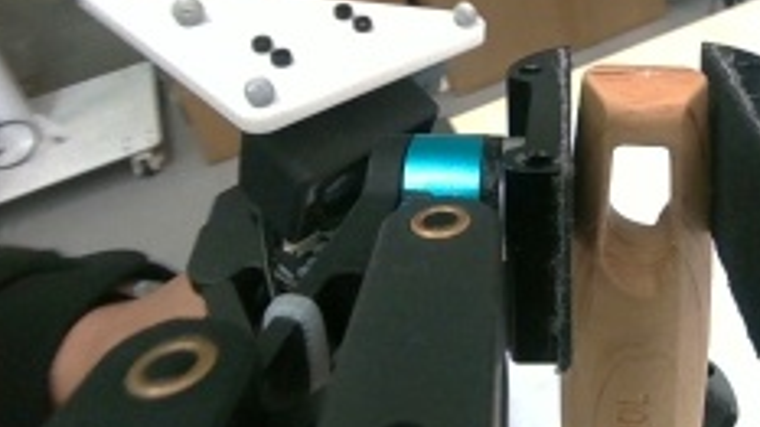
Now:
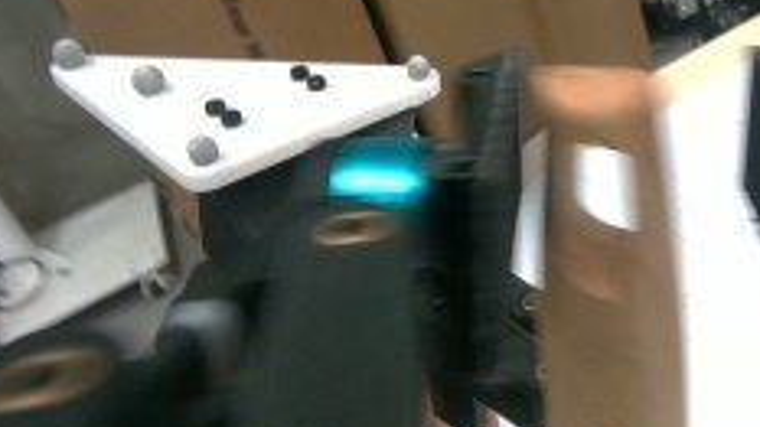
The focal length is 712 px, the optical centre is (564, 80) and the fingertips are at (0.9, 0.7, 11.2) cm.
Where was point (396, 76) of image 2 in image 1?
[443, 22]
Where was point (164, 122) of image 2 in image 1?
[209, 55]
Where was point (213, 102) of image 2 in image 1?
[261, 39]
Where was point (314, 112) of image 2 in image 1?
[363, 56]
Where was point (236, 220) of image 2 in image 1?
[283, 160]
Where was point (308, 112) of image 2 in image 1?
[357, 56]
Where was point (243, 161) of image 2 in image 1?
[297, 106]
